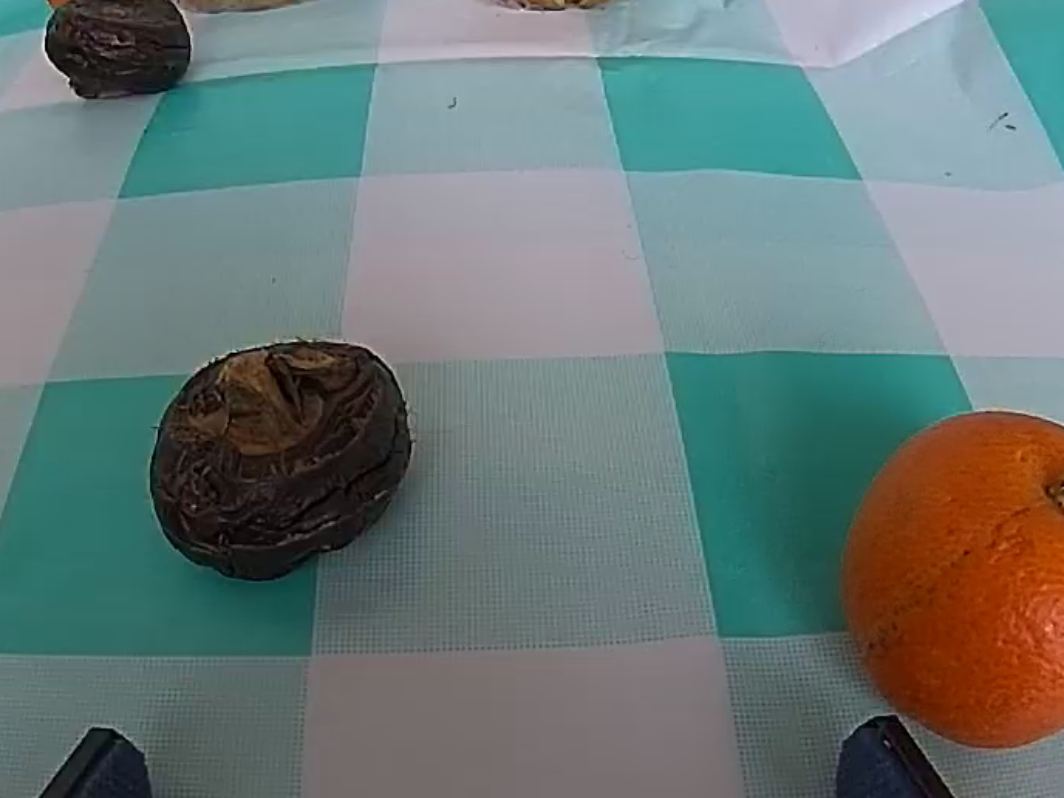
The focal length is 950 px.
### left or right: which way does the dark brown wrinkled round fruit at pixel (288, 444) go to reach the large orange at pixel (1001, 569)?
Right

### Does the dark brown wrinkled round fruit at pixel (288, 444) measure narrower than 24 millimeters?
No

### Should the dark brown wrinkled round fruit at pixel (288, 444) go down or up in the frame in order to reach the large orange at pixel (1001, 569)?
Down

